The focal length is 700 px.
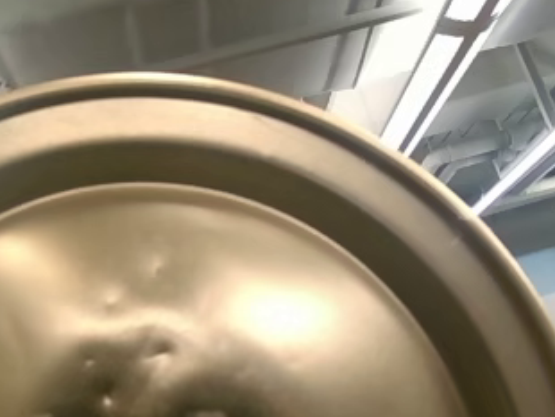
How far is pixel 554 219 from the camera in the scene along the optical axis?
20.969ft

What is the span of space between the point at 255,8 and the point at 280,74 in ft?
1.565

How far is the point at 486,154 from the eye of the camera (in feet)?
17.314

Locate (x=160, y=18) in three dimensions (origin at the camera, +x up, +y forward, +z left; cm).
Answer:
(59.4, 222.9, 37.5)

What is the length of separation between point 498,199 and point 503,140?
766 mm

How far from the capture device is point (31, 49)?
216.8 cm

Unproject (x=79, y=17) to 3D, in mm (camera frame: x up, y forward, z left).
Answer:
(576, 2107, 600)

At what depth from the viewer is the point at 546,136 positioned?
4.767 metres

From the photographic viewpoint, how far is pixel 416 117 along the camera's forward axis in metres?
3.142

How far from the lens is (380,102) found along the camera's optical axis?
150.39 inches

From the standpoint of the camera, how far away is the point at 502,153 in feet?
17.403

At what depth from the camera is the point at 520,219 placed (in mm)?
6388
